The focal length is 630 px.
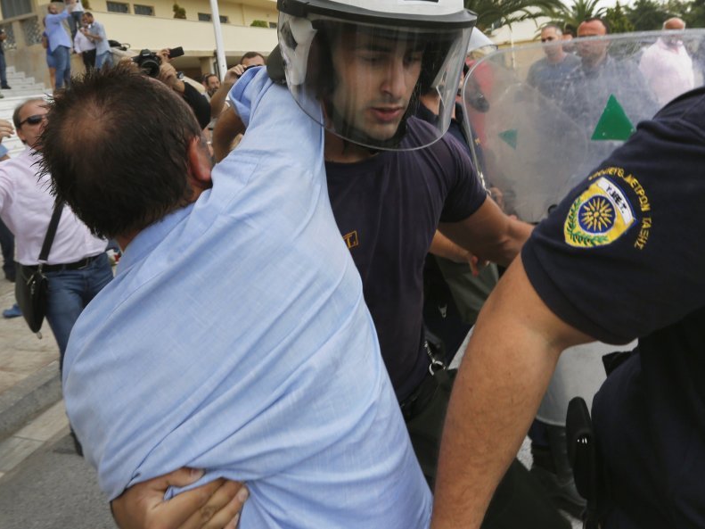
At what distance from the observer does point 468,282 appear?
2837 millimetres

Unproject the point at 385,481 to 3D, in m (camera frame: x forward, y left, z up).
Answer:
(1.03, -0.05, -0.36)

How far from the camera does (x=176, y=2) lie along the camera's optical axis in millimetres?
26302

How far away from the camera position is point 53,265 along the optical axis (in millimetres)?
3397

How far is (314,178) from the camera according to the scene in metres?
1.14

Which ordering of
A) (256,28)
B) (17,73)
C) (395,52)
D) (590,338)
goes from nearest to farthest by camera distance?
(590,338) → (395,52) → (17,73) → (256,28)

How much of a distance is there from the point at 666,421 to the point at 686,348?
0.13m

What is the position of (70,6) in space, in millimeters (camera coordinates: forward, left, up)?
(13341, 5935, 5433)

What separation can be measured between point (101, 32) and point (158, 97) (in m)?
12.2

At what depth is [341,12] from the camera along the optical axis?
1.23m

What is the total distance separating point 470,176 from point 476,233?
18 cm

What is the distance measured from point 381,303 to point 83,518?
2.11m

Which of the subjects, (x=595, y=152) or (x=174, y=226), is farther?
(x=595, y=152)

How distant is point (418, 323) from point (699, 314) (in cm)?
97

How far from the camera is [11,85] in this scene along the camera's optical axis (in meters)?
15.2

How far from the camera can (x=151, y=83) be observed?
1151 millimetres

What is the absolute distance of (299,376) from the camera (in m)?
0.91

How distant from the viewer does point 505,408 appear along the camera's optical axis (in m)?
0.85

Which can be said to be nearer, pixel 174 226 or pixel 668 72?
pixel 174 226

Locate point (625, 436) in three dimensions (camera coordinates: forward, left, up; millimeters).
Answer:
(1047, -462, -291)

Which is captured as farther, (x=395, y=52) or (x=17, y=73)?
(x=17, y=73)

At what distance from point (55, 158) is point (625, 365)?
42.4 inches

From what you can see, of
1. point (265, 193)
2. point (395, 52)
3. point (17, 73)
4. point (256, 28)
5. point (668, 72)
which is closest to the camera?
point (265, 193)
